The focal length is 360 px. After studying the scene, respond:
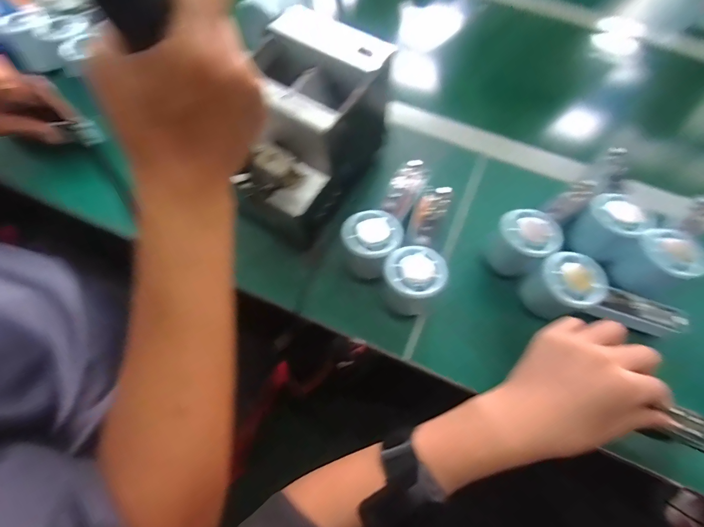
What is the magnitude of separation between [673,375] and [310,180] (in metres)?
0.477

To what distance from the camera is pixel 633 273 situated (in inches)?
15.43

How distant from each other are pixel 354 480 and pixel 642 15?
1199 millimetres

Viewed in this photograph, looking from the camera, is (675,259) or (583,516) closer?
(675,259)

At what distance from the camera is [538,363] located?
29.9 cm

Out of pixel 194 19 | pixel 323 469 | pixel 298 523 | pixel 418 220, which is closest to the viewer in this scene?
pixel 194 19

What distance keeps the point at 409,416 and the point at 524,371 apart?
281 mm

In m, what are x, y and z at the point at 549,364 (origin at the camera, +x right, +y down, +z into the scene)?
(0.164, 0.083, 0.295)

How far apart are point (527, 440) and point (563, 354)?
77 mm

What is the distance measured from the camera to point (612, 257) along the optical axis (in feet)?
1.308

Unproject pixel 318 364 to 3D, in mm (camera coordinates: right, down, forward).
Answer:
(-55, 162, 575)

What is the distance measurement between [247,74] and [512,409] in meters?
0.321

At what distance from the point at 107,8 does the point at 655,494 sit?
0.634 meters

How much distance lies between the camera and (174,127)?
8.10 inches

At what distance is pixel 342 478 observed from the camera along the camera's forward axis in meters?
0.333

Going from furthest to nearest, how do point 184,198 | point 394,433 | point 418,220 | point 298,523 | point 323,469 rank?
point 394,433 → point 418,220 → point 323,469 → point 298,523 → point 184,198

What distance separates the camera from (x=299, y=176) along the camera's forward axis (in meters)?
0.366

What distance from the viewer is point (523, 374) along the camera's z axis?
302mm

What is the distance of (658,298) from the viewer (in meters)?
0.403

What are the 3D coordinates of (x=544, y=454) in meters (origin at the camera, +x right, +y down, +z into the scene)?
(0.157, 0.156, 0.291)

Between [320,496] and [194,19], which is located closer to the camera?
[194,19]

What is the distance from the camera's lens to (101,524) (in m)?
0.207
